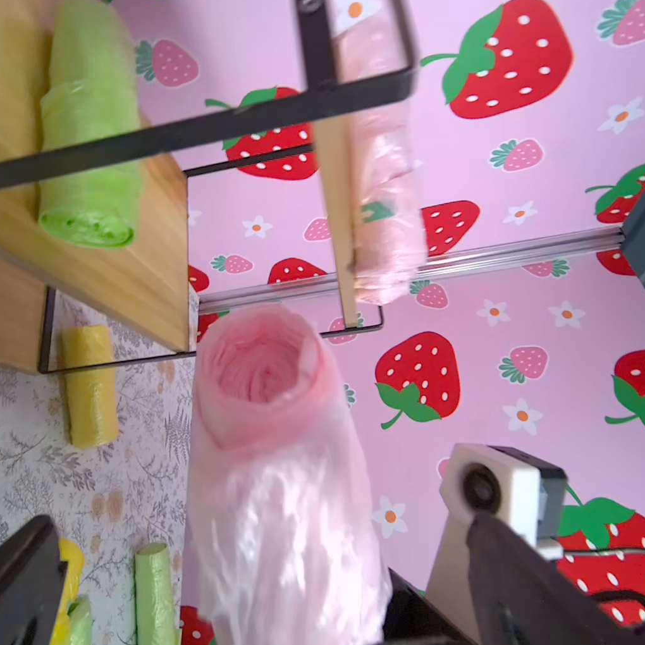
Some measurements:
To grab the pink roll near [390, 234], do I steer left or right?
Right

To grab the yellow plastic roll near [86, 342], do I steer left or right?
Left

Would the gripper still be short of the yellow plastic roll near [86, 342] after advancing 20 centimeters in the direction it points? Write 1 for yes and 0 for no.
1

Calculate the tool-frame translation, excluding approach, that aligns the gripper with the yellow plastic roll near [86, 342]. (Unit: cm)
Left by 21.2 centimeters and down by 18.2 centimeters

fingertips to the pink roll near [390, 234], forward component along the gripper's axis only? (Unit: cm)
17.1 centimeters

